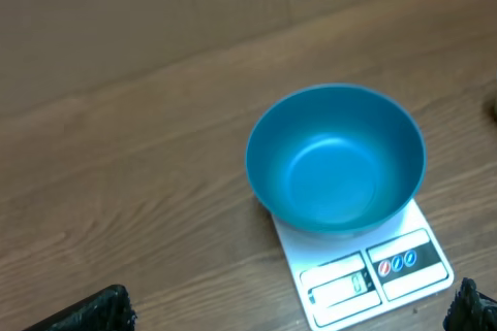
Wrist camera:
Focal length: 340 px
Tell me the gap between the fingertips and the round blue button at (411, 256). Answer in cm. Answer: 27.9
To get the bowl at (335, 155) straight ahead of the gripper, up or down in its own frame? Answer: down
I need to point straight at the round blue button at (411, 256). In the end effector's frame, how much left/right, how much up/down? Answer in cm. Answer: 11.9 to the right, 14.4 down
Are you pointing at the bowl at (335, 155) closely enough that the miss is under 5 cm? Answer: No
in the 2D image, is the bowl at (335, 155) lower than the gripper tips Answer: No
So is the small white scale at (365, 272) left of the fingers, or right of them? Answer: right
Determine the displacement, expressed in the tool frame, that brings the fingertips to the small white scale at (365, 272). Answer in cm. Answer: 7.0 to the right, 15.7 down, 19.7 forward
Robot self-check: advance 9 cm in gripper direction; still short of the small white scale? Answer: Yes
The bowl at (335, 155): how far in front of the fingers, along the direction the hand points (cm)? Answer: 29.4
